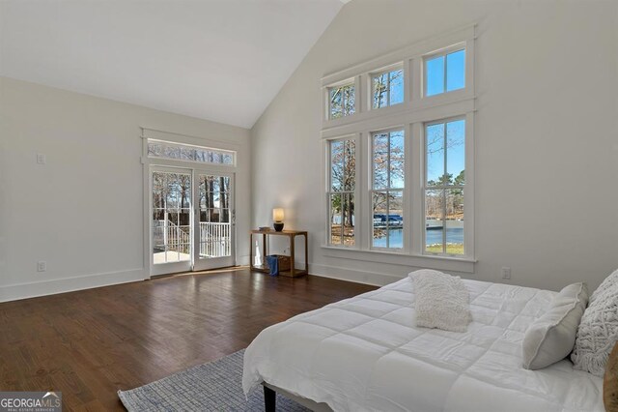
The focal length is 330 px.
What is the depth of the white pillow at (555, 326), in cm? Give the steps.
Edge pixels: (566, 285), (539, 369)
Physical size: about 34.4 cm
Apparent size = sqrt((566 - 539)^2 + (369 - 285)^2) = 88 px
Depth = focal length * physical size / apparent size = 330 * 34.4 / 88 = 129.0 cm
